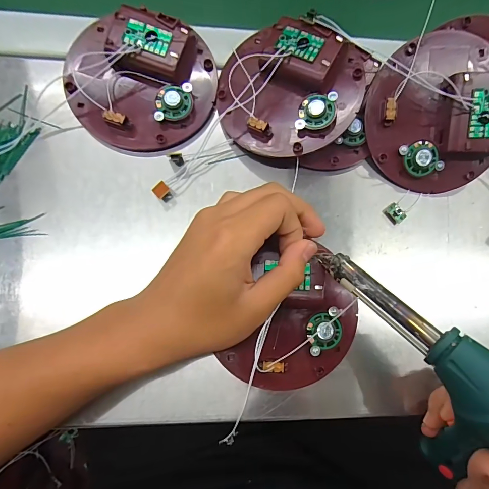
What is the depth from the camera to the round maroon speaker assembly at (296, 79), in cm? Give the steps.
Edge pixels: (327, 29), (252, 154)
Real size across the view ≈ 11.9 cm
Apparent size = sqrt((327 - 252)^2 + (154 - 29)^2) = 146 px
Focal length ≈ 330 px
Distance from the camera = focal length * real size / apparent size = 330 * 11.9 / 146 = 26.9 cm
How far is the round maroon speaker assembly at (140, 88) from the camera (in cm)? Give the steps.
Edge pixels: (62, 79), (218, 79)
Real size across the view ≈ 12.6 cm
Apparent size = 218 - 62 = 156 px
Distance from the camera = focal length * real size / apparent size = 330 * 12.6 / 156 = 26.7 cm
